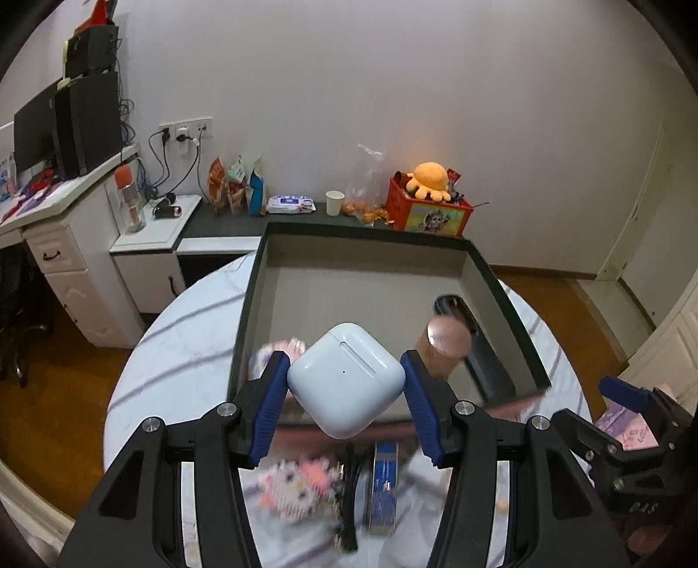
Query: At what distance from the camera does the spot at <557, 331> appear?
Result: 134.5 cm
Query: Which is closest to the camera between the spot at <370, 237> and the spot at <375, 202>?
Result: the spot at <370, 237>
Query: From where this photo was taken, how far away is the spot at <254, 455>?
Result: 6.2 cm
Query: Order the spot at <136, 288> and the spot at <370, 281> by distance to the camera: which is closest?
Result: the spot at <370, 281>
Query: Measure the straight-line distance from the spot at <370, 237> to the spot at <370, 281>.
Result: 5.6 cm
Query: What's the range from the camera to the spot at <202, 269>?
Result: 89.2 cm
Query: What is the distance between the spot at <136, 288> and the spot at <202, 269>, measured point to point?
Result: 34.1 cm
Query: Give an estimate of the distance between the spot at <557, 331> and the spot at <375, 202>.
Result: 146.0 cm
